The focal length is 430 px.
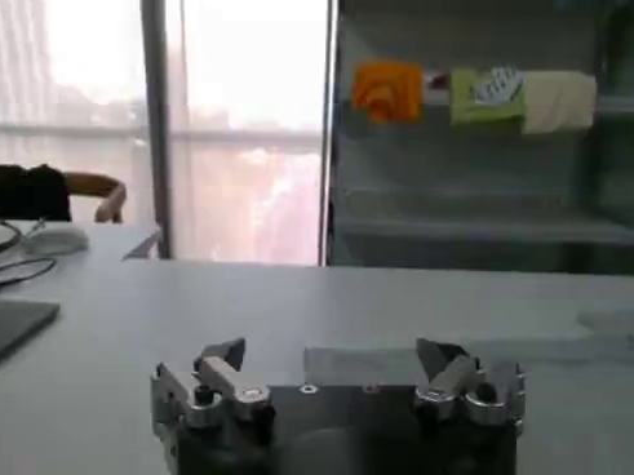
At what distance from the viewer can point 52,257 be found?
667mm

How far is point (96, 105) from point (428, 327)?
1.742m

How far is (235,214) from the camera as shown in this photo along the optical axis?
181.6 cm

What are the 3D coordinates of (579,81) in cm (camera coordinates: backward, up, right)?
(-112.9, 40.6, 68.4)

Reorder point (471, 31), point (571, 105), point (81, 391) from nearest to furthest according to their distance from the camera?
point (81, 391)
point (571, 105)
point (471, 31)

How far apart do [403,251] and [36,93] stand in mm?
1623

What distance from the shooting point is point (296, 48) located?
1620 millimetres

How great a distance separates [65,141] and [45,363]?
5.554 ft

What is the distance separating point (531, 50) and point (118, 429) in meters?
1.650

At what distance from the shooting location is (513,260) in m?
1.598

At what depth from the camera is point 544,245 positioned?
1579 mm

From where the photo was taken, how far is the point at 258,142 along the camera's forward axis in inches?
67.99

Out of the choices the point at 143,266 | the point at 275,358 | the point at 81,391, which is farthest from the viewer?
the point at 143,266

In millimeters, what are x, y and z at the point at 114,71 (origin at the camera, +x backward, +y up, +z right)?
(-1694, 668, -818)

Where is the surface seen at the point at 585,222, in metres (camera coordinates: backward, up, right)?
(-1.313, 0.045, 0.818)

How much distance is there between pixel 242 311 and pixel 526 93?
997mm

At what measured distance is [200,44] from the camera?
1647 mm

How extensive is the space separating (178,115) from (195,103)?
8.6 cm

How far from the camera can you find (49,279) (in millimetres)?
589

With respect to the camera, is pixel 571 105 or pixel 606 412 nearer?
pixel 606 412

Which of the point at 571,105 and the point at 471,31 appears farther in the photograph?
the point at 471,31

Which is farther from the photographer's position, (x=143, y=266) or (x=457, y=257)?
(x=457, y=257)

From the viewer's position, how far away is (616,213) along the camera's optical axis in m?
1.420
